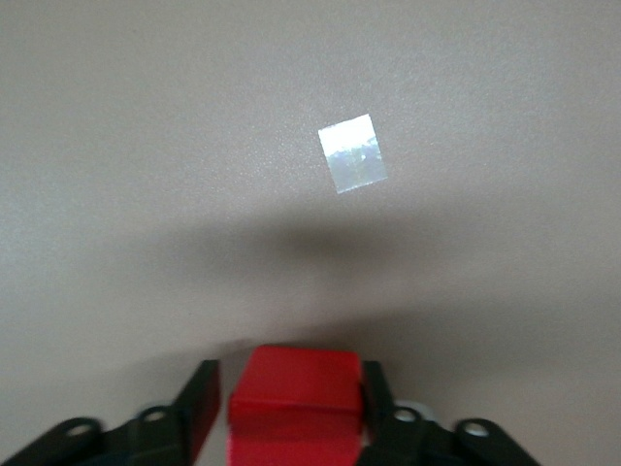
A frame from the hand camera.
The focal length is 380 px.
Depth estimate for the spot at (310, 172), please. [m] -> 0.17 meters
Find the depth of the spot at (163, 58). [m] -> 0.17 meters
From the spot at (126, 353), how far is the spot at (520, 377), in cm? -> 19 centimeters
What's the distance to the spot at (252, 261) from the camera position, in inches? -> 7 inches
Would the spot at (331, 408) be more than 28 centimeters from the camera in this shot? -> Nope
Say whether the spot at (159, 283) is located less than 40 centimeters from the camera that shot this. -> Yep
